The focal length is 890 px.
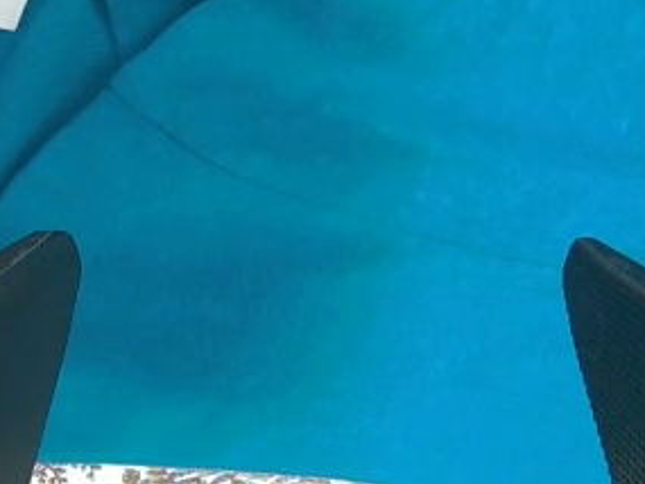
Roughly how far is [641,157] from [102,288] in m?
0.13

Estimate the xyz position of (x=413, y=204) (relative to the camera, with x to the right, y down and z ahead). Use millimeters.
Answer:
(20, -8, 195)

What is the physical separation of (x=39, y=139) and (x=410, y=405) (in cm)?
10.8

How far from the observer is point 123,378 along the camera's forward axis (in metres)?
0.19

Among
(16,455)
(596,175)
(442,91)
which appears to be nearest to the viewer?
(16,455)

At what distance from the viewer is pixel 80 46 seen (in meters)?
0.16

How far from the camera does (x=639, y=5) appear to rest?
0.631 feet

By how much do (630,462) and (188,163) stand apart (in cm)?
9.7

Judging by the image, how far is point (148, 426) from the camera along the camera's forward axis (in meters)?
0.20

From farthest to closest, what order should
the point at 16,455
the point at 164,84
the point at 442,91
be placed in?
1. the point at 442,91
2. the point at 164,84
3. the point at 16,455

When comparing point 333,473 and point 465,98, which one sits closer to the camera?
point 465,98

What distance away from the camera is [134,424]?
0.20 metres

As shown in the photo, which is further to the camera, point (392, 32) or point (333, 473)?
point (333, 473)

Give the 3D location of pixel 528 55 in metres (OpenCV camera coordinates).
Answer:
(0.045, -0.041, 0.189)

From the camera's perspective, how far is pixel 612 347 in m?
0.13

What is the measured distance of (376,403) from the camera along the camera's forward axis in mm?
215

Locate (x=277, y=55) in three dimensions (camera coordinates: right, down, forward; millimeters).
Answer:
(-9, -36, 168)

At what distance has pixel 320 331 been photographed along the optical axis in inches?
7.95

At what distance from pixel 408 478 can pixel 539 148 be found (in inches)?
3.46

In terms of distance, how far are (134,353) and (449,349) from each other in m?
0.07

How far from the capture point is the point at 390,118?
185 mm

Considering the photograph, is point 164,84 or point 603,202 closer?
point 164,84
